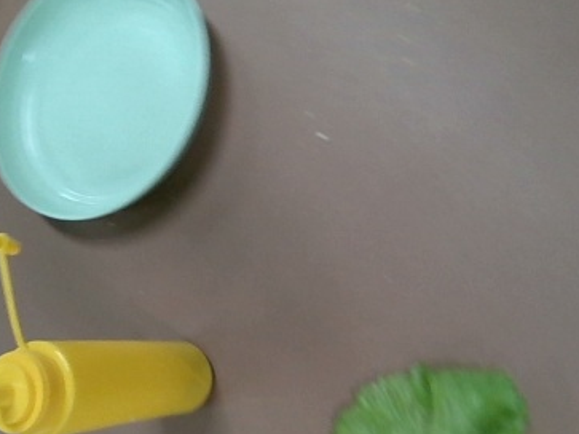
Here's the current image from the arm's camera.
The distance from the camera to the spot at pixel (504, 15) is 37 centimeters.
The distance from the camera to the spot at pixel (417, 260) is 37 centimeters.
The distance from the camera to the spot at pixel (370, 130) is 39 centimeters.
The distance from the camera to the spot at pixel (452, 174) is 37 centimeters.
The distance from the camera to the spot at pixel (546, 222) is 34 centimeters.
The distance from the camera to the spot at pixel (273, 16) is 43 centimeters.
